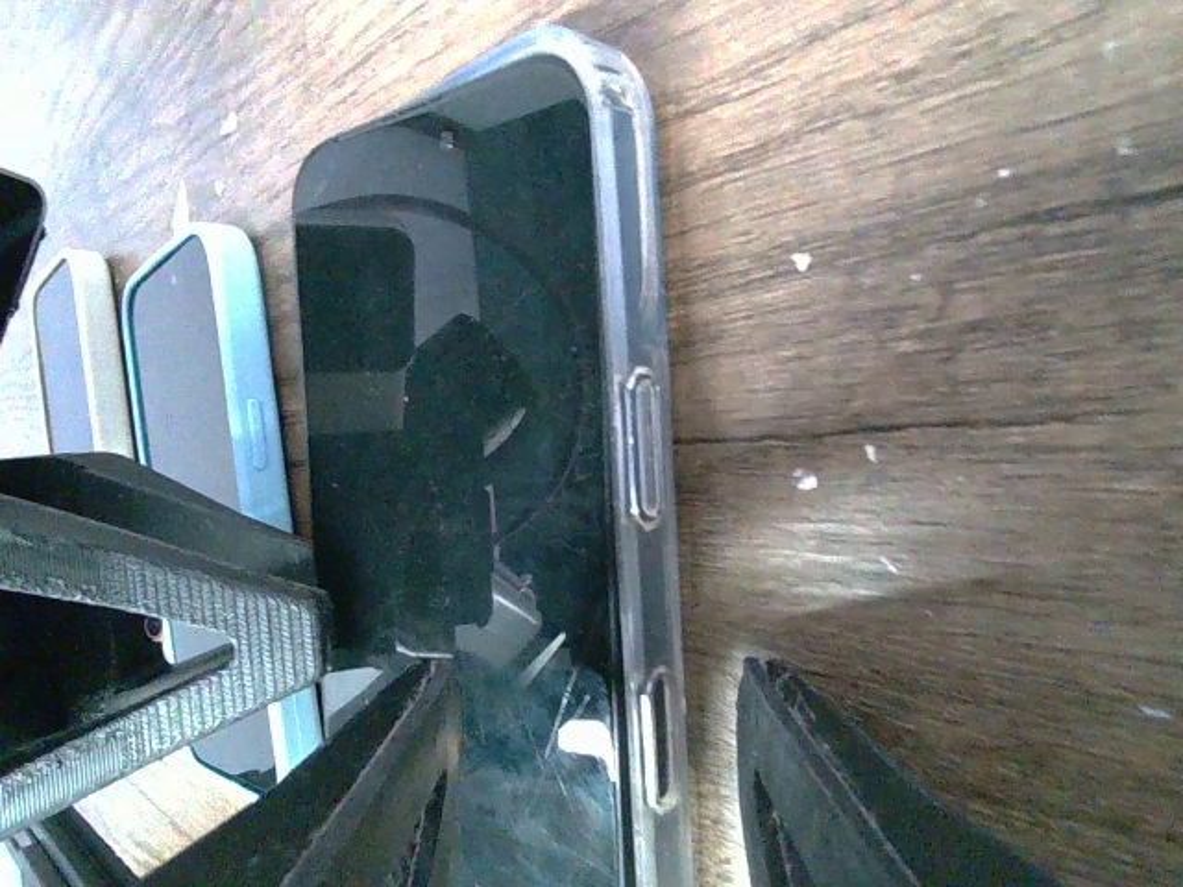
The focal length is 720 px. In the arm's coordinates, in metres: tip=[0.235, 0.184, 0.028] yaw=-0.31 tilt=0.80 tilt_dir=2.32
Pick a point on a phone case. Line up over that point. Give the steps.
Phone case: at (87, 268)
Spot straight below the gripper: (601, 702)
Gap right in the image ≈ -0.254 m
Gap up in the image ≈ 0.084 m
Image right, in the arm's axes = (cos(yaw), sin(yaw)) = (cos(-0.31), sin(-0.31)) = (0.952, -0.305)
Image up, in the arm's axes = (-sin(yaw), cos(yaw)) = (0.305, 0.952)
Move = gap right × image right + gap up × image up = -0.254 × (0.952, -0.305) + 0.084 × (0.305, 0.952) = (-0.216, 0.157) m
Target = tip + move = (0.235, 0.184) + (-0.216, 0.157) = (0.019, 0.341) m
Distance to move = √((-0.216)² + 0.157²) = 0.267 m
Lined up before the move (within 0.02 m)? 0.267 ≥ 0.02, so no
